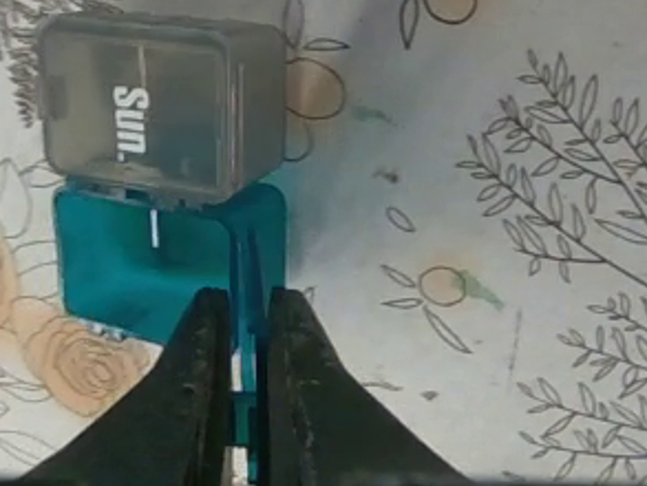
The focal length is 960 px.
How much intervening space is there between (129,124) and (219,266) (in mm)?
29

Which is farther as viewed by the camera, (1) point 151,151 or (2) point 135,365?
(2) point 135,365

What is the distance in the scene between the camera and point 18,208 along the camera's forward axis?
197 millimetres

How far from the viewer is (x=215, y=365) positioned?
4.31 inches

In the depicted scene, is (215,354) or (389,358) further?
(389,358)

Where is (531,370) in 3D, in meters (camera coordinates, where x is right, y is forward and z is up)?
(0.037, 0.179, -0.023)

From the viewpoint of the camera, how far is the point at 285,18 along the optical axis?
166 mm

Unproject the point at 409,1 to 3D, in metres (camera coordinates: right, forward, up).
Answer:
(0.014, 0.159, 0.040)

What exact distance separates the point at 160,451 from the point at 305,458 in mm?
13

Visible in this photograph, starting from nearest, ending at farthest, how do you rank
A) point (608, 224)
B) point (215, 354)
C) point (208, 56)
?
point (215, 354)
point (208, 56)
point (608, 224)

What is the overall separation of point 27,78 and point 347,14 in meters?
0.067

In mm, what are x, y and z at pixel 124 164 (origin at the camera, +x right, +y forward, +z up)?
(-33, 156, 13)

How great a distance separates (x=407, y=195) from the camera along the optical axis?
0.566 feet

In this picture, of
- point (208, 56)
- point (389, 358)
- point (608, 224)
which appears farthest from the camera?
point (389, 358)

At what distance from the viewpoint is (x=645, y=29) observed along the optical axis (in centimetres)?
15.1

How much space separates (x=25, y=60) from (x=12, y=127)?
0.015 metres

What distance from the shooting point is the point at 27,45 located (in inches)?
7.15

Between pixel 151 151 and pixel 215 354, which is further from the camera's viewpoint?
pixel 151 151

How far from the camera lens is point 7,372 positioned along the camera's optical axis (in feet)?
0.705

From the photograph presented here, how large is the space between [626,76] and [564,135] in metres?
0.014

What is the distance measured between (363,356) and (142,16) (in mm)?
77

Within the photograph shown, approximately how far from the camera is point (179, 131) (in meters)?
0.150

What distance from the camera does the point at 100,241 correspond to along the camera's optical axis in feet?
0.554
